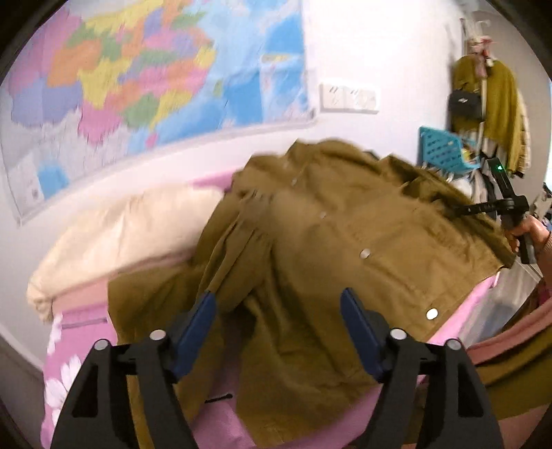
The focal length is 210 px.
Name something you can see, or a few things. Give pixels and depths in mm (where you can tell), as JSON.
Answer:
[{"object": "large olive-brown button-front jacket", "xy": [328, 263]}, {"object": "pink bed sheet", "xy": [83, 345]}, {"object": "cream pillow", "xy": [121, 238], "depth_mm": 270}, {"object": "coloured map", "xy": [145, 76]}]

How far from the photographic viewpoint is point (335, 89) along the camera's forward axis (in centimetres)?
47.9

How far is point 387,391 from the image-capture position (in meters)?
0.046

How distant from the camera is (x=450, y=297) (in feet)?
0.679

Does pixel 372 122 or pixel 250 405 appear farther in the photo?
pixel 372 122

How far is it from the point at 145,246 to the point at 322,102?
1.789 feet

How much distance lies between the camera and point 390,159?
49.6 centimetres

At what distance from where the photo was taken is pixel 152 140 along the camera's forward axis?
37.4 centimetres

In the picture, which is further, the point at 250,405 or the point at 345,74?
the point at 345,74

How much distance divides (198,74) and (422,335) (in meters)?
0.583

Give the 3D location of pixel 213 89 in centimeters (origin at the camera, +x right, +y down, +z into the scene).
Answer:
(-14.0, -32.7, 36.9)

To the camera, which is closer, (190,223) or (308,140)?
(190,223)

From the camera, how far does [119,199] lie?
0.402 metres

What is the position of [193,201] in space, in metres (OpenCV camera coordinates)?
(-0.148, -0.064, 0.352)

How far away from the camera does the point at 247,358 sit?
0.625 ft

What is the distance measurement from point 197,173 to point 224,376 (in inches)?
17.18

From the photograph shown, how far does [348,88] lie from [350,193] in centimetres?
35.0

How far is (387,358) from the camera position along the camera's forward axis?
63 mm
